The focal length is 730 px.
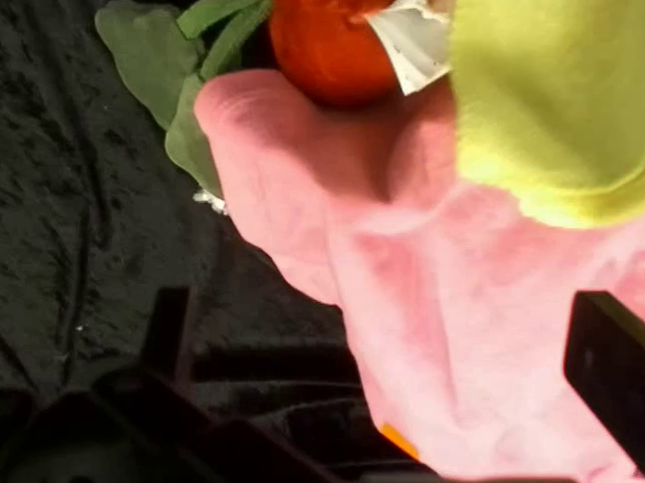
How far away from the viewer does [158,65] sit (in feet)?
0.984

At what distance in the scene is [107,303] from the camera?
19.36 inches

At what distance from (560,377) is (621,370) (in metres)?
0.106

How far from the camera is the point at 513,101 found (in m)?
0.177

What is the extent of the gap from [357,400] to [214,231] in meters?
0.150

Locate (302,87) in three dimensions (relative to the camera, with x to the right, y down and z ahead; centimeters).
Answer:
(-0.7, -5.5, 25.7)

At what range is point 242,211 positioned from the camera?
25.9 centimetres

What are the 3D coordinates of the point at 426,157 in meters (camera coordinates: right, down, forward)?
(0.029, -0.024, 0.214)

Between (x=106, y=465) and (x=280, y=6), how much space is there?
0.589 feet

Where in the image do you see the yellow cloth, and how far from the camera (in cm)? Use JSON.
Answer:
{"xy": [602, 51], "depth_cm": 17.1}

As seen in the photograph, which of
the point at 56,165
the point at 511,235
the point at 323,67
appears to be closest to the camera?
the point at 511,235

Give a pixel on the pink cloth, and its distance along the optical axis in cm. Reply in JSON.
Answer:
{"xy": [482, 303], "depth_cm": 23.1}

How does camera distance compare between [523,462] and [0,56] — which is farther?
[0,56]

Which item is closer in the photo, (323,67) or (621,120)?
(621,120)

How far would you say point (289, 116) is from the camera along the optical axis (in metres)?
0.243

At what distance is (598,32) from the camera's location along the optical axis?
0.560ft

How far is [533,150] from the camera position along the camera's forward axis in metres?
0.177

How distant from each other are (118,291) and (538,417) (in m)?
0.304

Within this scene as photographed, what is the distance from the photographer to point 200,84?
27.5 centimetres
